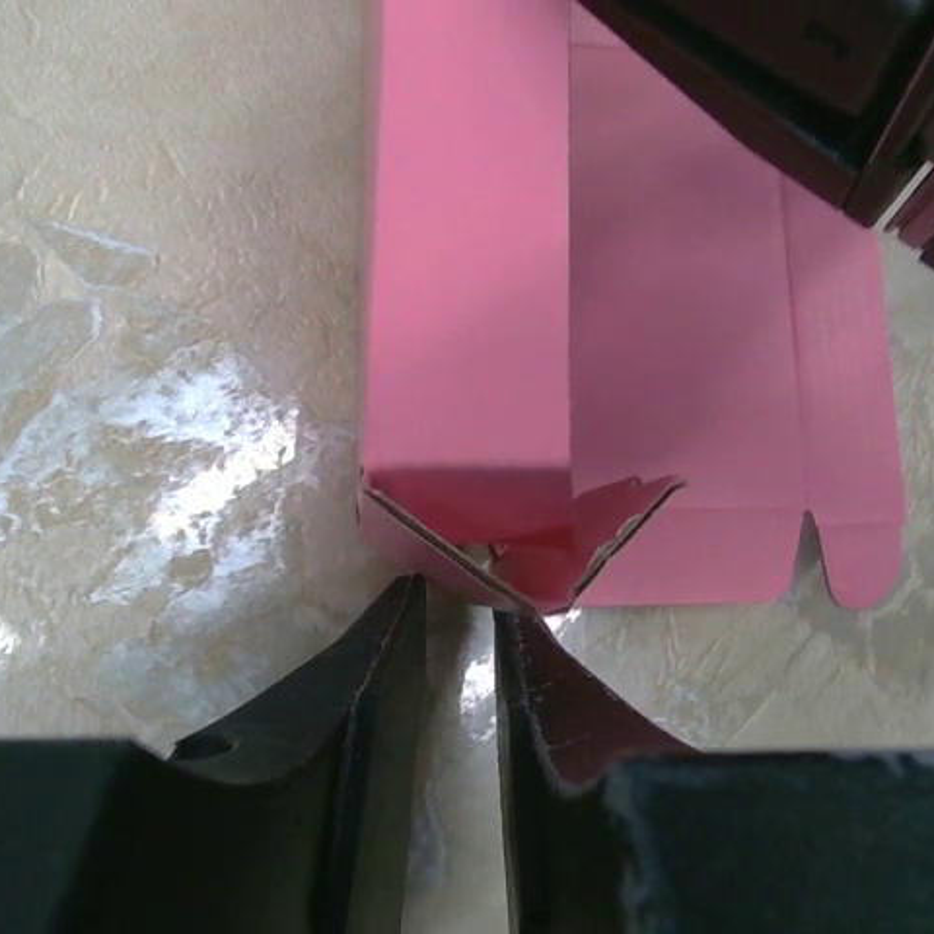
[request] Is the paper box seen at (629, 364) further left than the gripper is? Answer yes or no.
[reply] no
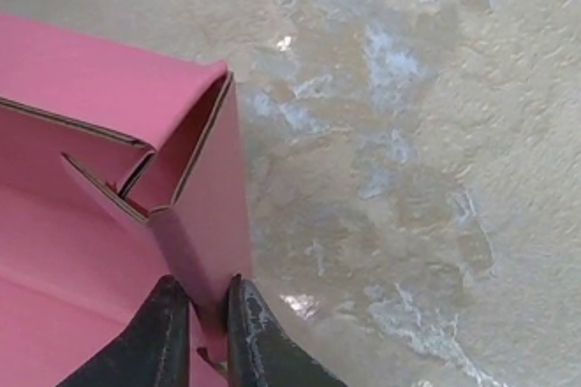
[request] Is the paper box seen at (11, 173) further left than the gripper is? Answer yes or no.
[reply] yes
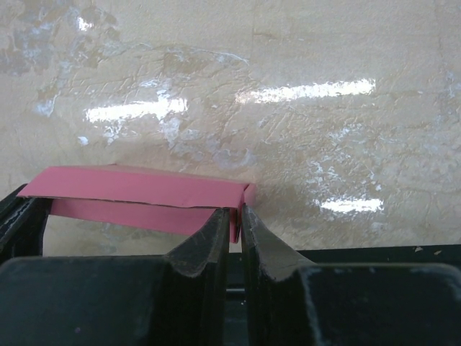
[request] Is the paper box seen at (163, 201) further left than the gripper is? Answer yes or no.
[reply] yes
